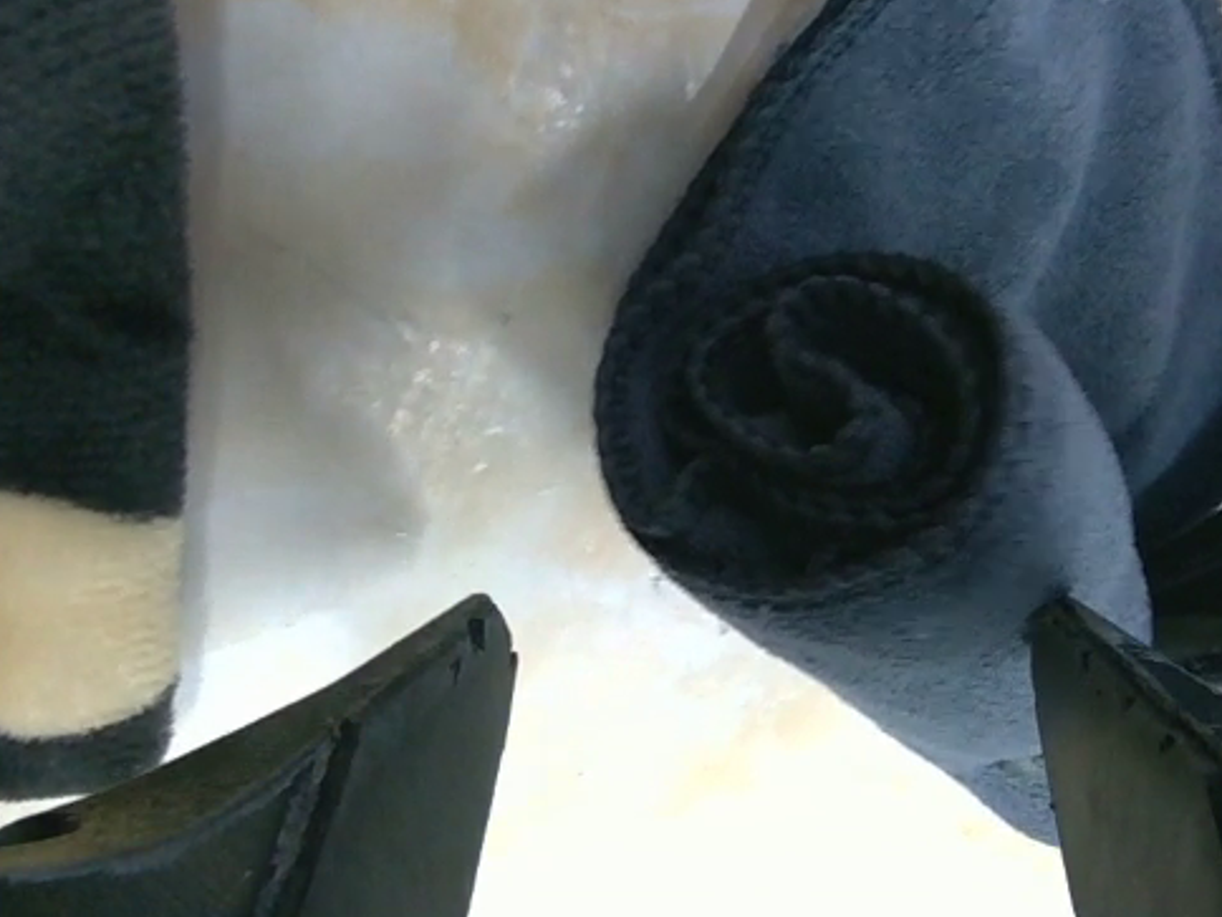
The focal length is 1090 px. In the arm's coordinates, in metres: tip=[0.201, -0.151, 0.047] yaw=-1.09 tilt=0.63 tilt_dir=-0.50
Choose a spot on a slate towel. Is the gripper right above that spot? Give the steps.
Slate towel: pixel (1028, 102)
Spot straight below the gripper: (767, 624)
Error right in the image ~ 0.059 m
Error up in the image ~ 0.059 m
Image right, in the arm's axes = (cos(yaw), sin(yaw)) = (cos(-1.09), sin(-1.09)) = (0.462, -0.887)
Image up, in the arm's axes = (-sin(yaw), cos(yaw)) = (0.887, 0.462)
Move = error right * image right + error up * image up = 0.059 * (0.462, -0.887) + 0.059 * (0.887, 0.462) = (0.080, -0.025) m
Target = tip + move = (0.201, -0.151) + (0.080, -0.025) = (0.281, -0.176) m
Length of the move = sqrt(0.080**2 + (-0.025)**2) = 0.084 m
Lined up (within 0.02 m)? 0.084 >= 0.02, so no
